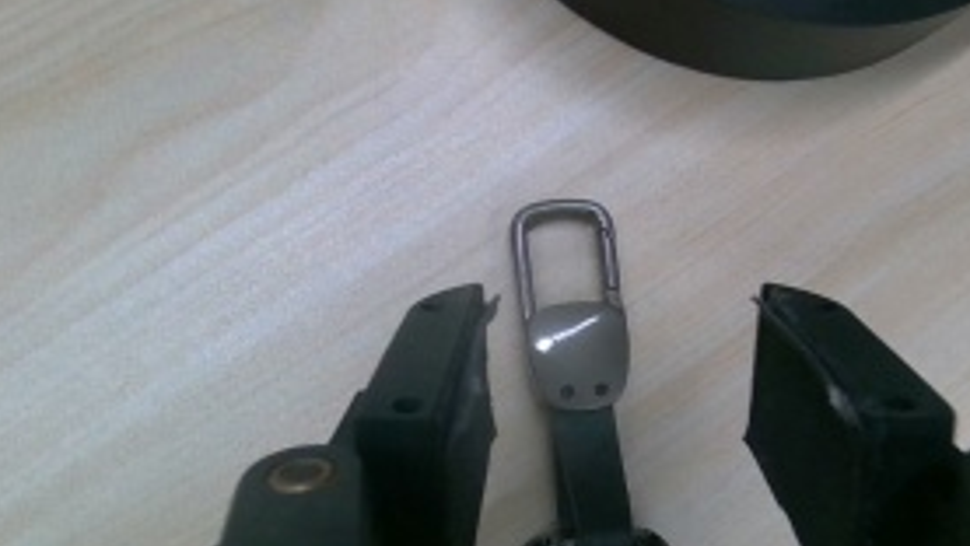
Operator: Estimate the physical length of the metal clasp @ [579, 330] from the picture.
Robot: I'd guess 4.3 cm.
Operator: Can you estimate how wide the metal clasp @ [579, 330] actually is?
Robot: Best guess: 2.0 cm.
